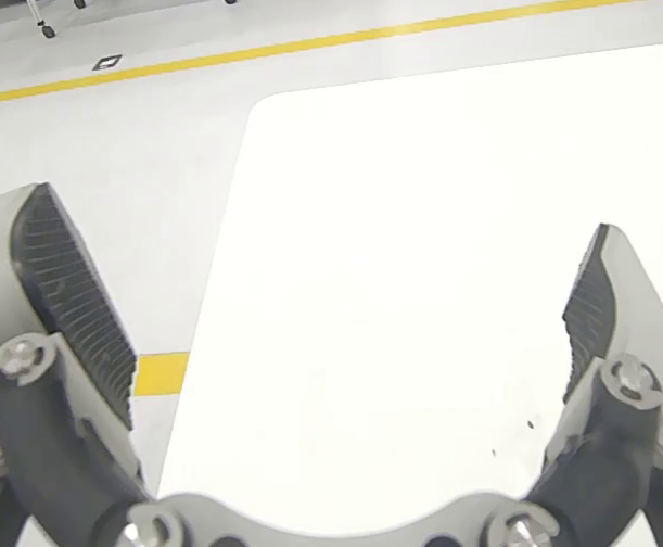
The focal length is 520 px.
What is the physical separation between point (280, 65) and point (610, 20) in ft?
4.009

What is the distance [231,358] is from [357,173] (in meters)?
0.179

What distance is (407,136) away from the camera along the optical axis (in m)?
0.437

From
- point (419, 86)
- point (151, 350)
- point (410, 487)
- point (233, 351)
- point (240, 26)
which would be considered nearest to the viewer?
point (410, 487)

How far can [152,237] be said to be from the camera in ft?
4.848

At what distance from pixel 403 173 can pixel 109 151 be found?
1638 millimetres

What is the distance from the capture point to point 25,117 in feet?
6.753

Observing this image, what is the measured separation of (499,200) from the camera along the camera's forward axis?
37.6cm

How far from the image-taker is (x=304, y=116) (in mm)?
482

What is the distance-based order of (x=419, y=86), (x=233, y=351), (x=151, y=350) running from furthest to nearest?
(x=151, y=350)
(x=419, y=86)
(x=233, y=351)

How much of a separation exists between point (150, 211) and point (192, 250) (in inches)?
9.41

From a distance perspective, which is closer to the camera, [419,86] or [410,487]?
[410,487]

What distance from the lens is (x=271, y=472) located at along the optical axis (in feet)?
0.966

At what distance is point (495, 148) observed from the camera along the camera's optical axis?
41.0 cm

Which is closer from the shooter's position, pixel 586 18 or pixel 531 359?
pixel 531 359

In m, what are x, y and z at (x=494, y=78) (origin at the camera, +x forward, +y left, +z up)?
(0.464, -0.154, 0.182)

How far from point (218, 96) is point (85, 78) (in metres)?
0.746

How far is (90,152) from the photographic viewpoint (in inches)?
71.05

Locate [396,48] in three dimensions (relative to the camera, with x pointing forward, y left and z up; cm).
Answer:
(184.8, -24.4, 84.1)

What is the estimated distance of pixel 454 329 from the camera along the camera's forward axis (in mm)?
323

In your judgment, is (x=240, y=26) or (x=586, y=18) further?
(x=240, y=26)

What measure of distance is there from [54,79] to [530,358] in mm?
2532

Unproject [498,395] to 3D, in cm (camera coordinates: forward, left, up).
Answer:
(29.4, -9.3, -6.7)
